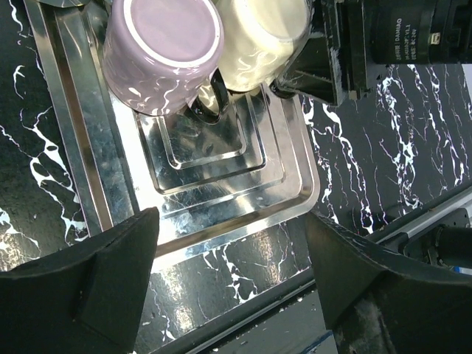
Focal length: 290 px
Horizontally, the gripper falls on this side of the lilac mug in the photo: right
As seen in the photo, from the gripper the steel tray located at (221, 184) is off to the left.
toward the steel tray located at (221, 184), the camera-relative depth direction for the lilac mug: farther
